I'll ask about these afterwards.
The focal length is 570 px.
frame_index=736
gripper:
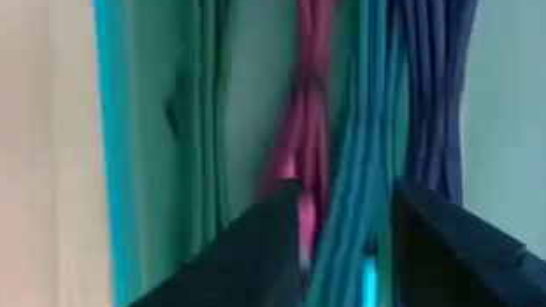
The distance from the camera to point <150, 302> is 2.5 inches.
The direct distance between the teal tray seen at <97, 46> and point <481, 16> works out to 5.0 inches.
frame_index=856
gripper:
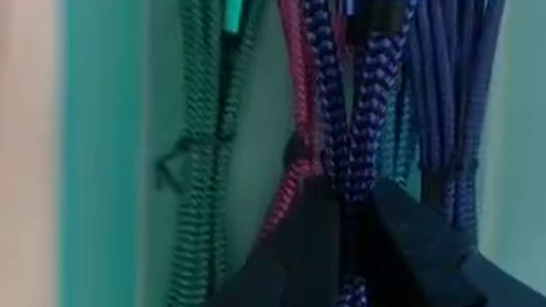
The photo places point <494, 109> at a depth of 7.5 inches.
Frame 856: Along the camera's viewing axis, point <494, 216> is 7.7 inches out.
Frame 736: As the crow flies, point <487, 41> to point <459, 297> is 5.5 inches.
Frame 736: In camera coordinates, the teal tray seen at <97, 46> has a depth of 6.3 inches.
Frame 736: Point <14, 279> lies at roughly 7.0 inches from the camera.
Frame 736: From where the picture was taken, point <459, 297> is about 3.0 inches away.
